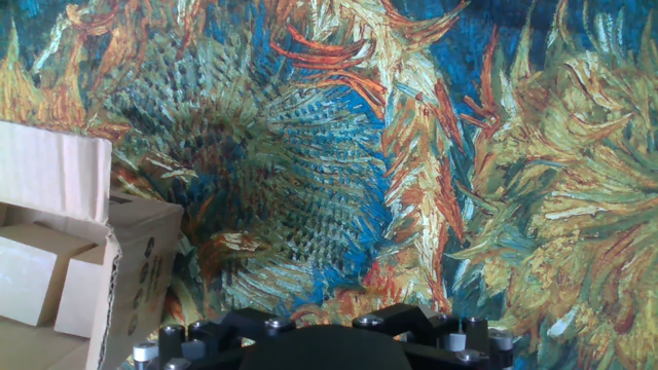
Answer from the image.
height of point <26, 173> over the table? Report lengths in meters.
0.155 m.

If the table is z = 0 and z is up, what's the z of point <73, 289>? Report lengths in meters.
0.068 m.

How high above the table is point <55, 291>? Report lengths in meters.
0.058 m.

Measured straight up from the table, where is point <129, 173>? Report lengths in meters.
0.000 m.

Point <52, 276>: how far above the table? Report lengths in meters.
0.062 m.

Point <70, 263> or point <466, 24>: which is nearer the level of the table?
Point <466, 24>.

